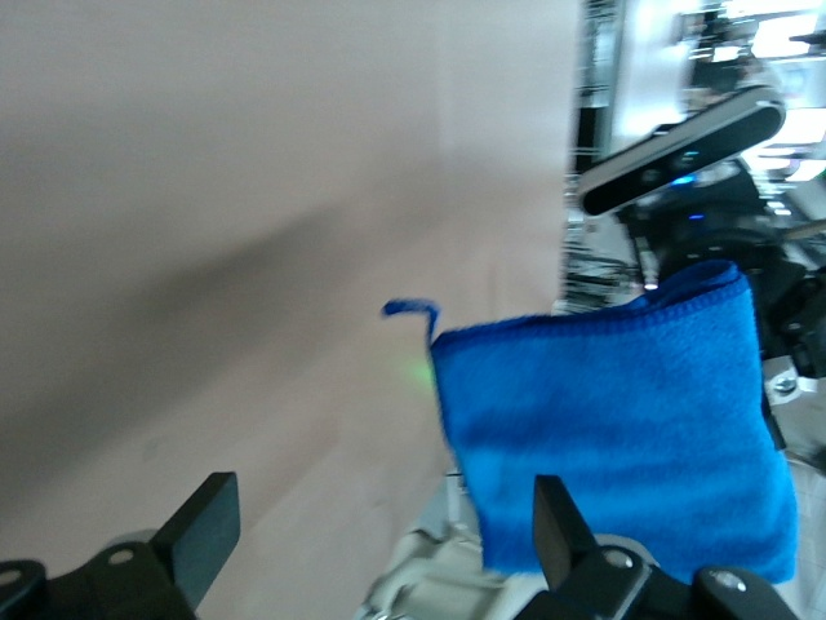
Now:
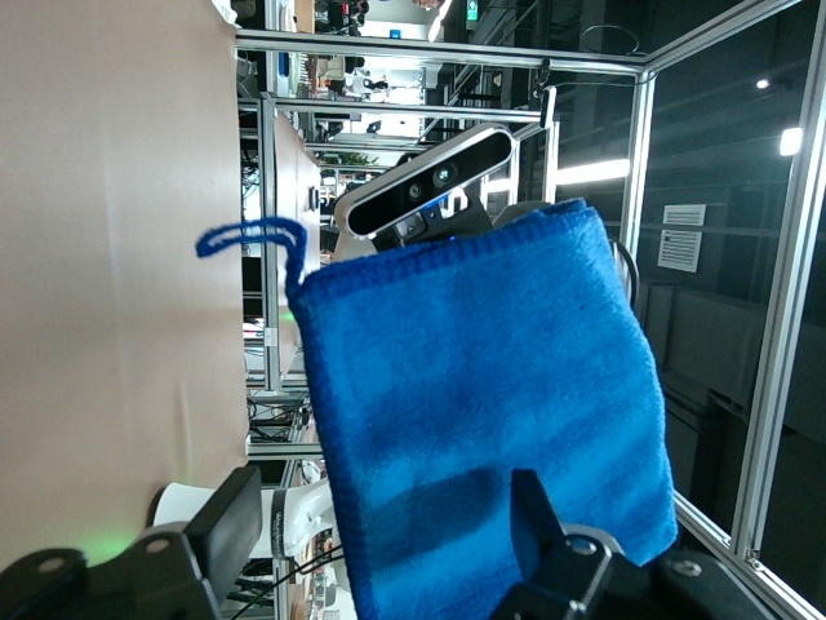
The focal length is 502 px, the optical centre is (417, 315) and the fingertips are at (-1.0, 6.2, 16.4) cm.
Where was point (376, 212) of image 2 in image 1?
[610, 194]
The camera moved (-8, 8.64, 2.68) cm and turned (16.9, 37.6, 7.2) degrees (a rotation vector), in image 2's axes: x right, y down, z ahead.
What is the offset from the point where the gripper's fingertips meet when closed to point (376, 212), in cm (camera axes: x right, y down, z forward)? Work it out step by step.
Match in image 1: (610, 194)
Lens distortion: small
Without the rotation = (610, 194) rotated by (-16.9, -37.6, -7.2) degrees = (259, 349)
Parallax in y = 349 − 212 = 137 px
Pixels from centre = 349 − 315 = 34 px
Depth = (focal length × move down − pixels from centre × move ahead) ÷ parallax = (502 × 8.64 − 34 × 2.68) ÷ 137 = (4337.28 − 91.12) ÷ 137 = 4246.16 ÷ 137 = 31.0 cm
Right of the camera = (x − centre x) × depth ÷ focal length = (376 − 417) × 31.0 ÷ 502 = -2.5 cm
Down from the camera = (y − centre y) × depth ÷ focal length = (212 − 315) × 31.0 ÷ 502 = -6.4 cm
From the fingertips = (right, down, depth) − fingertips = (-2.5, -6.4, 31.0) − (-1.0, 6.2, 16.4) = (-1.5, -12.6, 14.6) cm
Between the fingers? no
